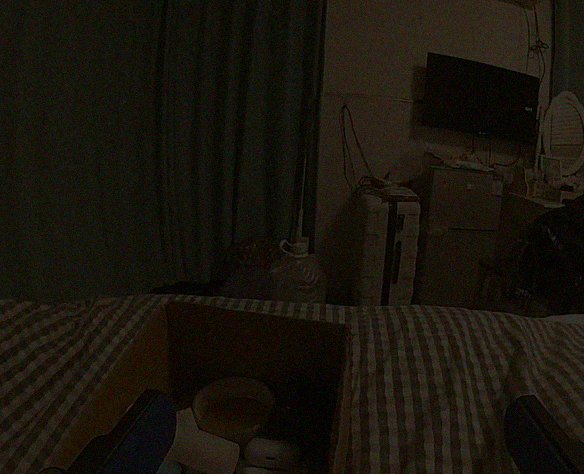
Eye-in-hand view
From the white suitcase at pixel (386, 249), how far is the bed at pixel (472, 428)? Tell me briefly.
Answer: Close to 1.57 meters.
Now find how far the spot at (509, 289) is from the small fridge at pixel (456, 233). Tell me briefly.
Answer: About 0.68 meters apart.
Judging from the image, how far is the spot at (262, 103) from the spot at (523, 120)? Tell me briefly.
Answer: Straight line: 1.55 meters.
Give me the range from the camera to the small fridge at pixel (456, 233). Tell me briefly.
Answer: Somewhere near 1.87 meters.
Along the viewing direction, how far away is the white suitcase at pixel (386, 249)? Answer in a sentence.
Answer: I'd estimate 1.86 meters.
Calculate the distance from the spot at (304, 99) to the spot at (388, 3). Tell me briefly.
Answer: Straight line: 0.77 meters.
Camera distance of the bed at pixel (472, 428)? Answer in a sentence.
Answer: It's roughly 0.32 meters from the lens.
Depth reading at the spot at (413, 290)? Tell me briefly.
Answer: Maybe 1.95 meters.
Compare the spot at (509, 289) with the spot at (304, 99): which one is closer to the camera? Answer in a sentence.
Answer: I'd say the spot at (509, 289).
